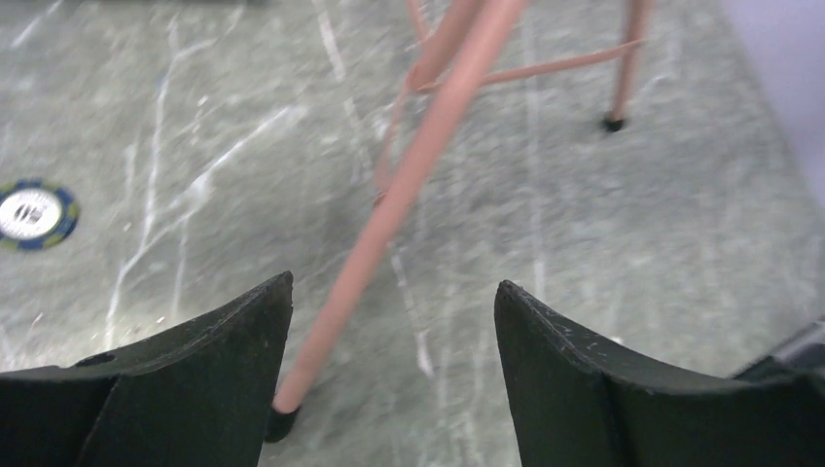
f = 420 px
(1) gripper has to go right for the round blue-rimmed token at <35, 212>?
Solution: No
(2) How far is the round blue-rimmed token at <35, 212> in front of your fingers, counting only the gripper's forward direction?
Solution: For the fingertips to be even with the round blue-rimmed token at <35, 212>, the arm must advance 2.7 in.
